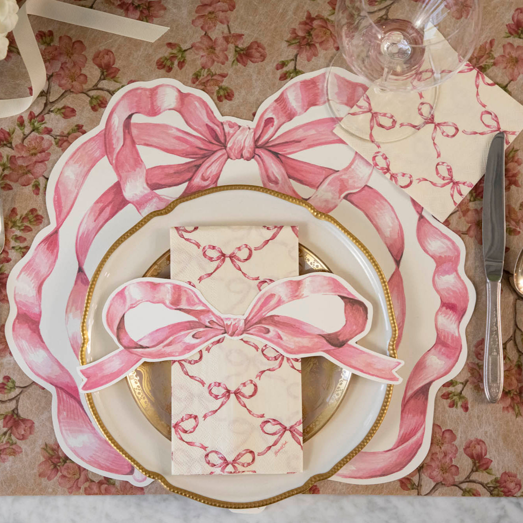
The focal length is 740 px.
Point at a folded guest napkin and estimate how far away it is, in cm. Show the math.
Pixel: (235, 372)
Opposite edges: (231, 227), (237, 472)
Apparent span = √((237 − 231)² + (472 − 227)²) = 245 px
Physical span ≈ 20.2 cm
Depth = focal length × physical span ÷ apparent span = 740 × 20.2 ÷ 245 = 61.0 cm
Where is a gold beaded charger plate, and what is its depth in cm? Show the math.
Pixel: (348, 410)
Opposite edges: (231, 185), (249, 507)
Apparent span = √((249 − 231)² + (507 − 185)²) = 323 px
Physical span ≈ 27.0 cm
Depth = focal length × physical span ÷ apparent span = 740 × 27.0 ÷ 323 = 61.9 cm
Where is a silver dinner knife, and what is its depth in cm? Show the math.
Pixel: (493, 264)
Opposite edges: (493, 402), (499, 132)
Apparent span = √((499 − 493)² + (402 − 132)²) = 270 px
Physical span ≈ 23.3 cm
Depth = focal length × physical span ÷ apparent span = 740 × 23.3 ÷ 270 = 63.9 cm
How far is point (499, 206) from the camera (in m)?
0.641
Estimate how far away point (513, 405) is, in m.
0.643
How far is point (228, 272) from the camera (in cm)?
61.0
